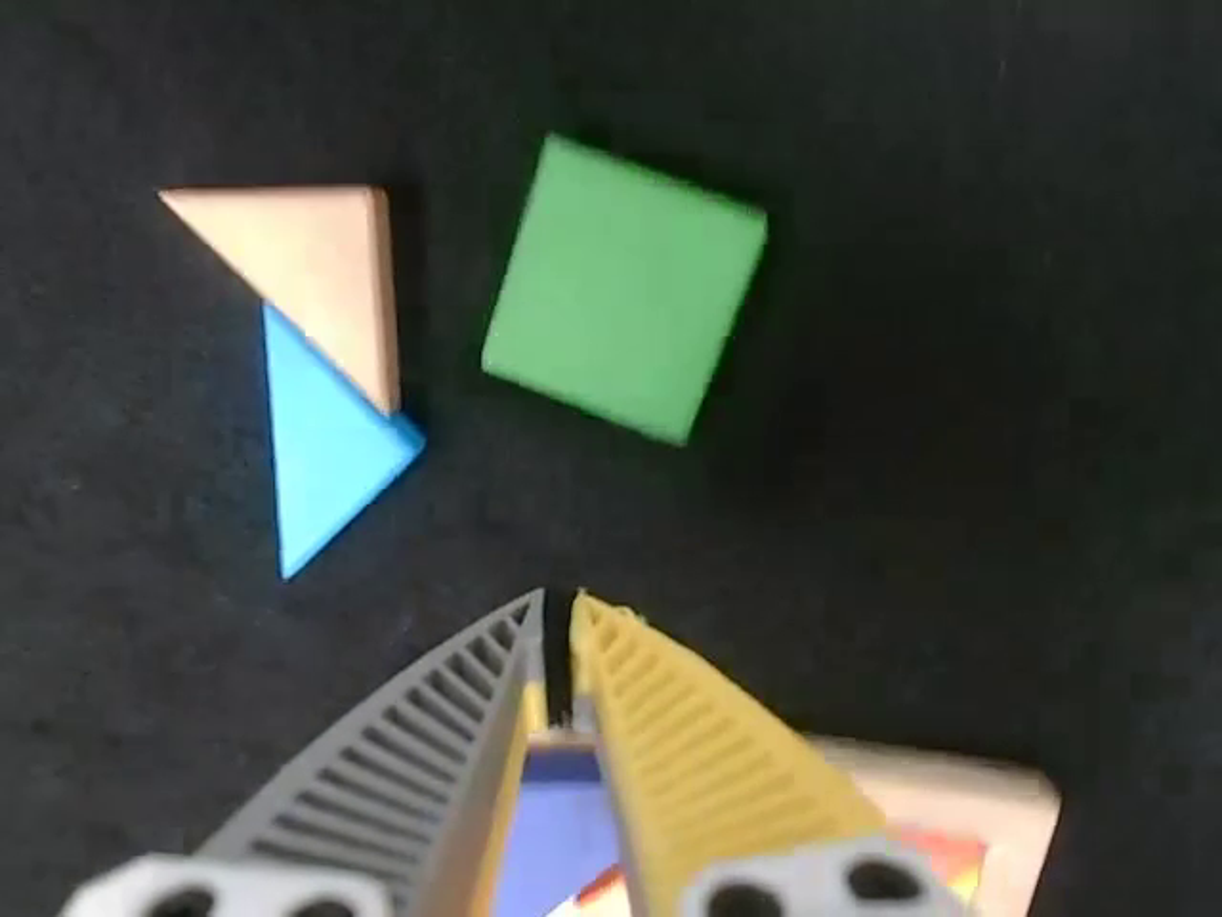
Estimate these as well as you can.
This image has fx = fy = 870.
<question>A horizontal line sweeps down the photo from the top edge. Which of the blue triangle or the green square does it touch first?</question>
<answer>the green square</answer>
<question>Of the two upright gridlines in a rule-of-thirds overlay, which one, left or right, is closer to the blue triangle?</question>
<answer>left</answer>
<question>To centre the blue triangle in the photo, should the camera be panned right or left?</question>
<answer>left</answer>
